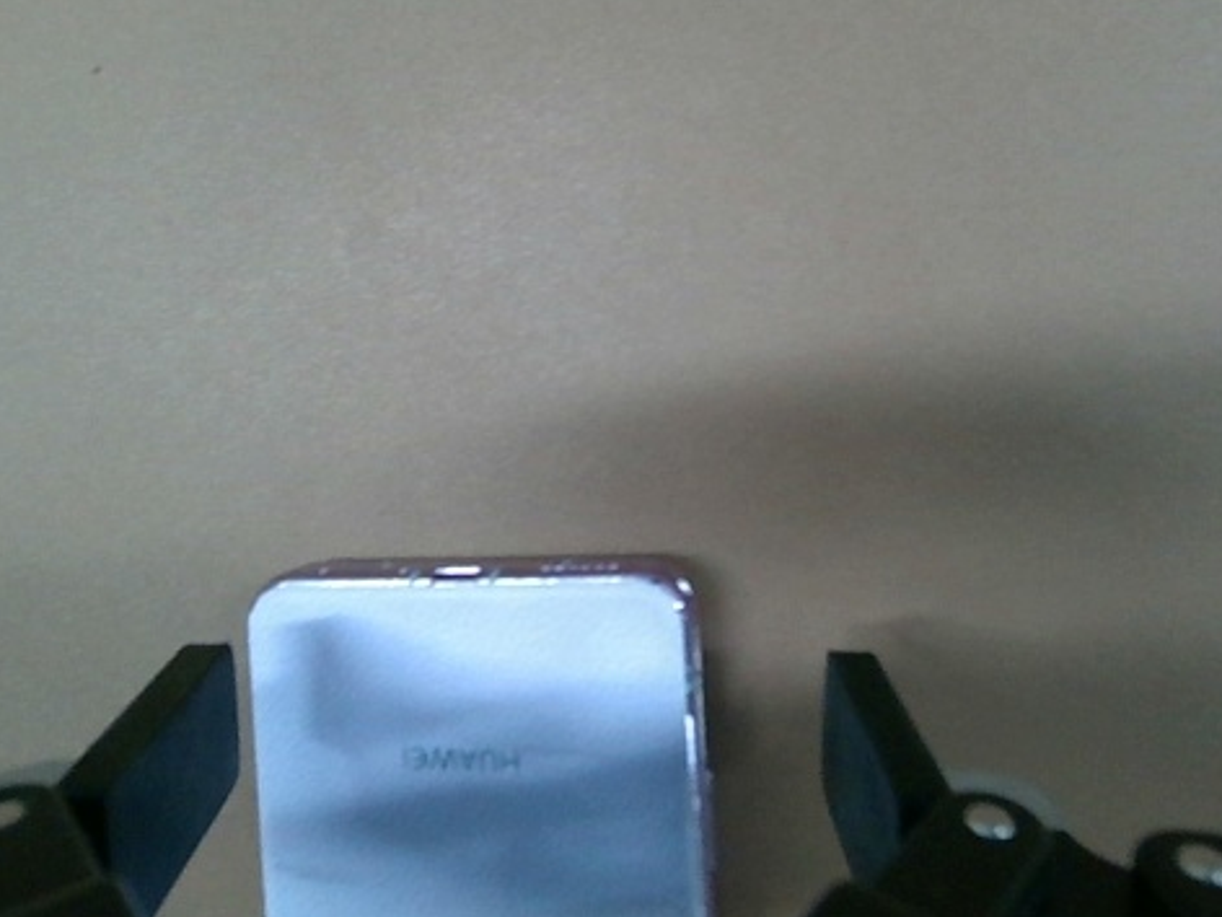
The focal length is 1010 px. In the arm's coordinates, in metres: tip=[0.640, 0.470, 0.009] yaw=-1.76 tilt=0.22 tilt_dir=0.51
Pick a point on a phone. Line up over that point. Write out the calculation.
Phone: pixel (477, 749)
Spot straight below the gripper: (542, 675)
Error right in the picture ≈ -0.010 m
Error up in the picture ≈ -0.012 m
Picture right, in the arm's axes = (cos(yaw), sin(yaw)) = (cos(-1.76), sin(-1.76)) = (-0.188, -0.982)
Picture up, in the arm's axes = (-sin(yaw), cos(yaw)) = (0.982, -0.188)
Move = error right × picture right + error up × picture up = -0.010 × (-0.188, -0.982) + (-0.012) × (0.982, -0.188) = (-0.010, 0.012) m
Target = tip + move = (0.640, 0.470) + (-0.010, 0.012) = (0.630, 0.482) m
Distance to move = √((-0.010)² + 0.012²) = 0.016 m
Lined up before moving (within 0.02 m)? 0.016 < 0.02, so yes
